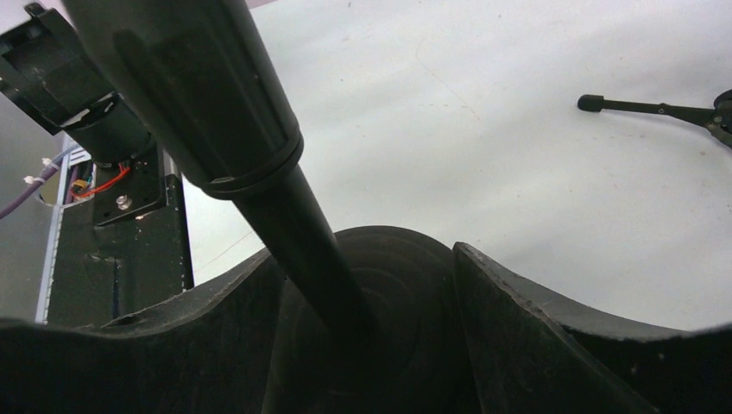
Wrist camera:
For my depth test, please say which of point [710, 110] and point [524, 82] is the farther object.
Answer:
point [524, 82]
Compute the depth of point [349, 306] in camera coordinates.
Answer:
11.9 centimeters
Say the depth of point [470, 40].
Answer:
46.3 centimeters
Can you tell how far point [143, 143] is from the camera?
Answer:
40.0 centimeters
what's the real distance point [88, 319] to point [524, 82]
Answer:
47.5 centimeters
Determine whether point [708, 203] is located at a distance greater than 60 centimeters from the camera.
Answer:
no
